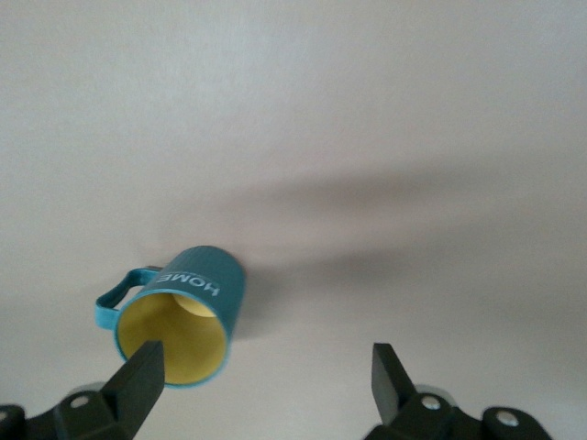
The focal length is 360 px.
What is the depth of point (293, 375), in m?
0.366
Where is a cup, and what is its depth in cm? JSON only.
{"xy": [186, 306], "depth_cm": 32.6}
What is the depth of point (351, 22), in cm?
27.6
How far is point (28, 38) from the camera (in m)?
0.282
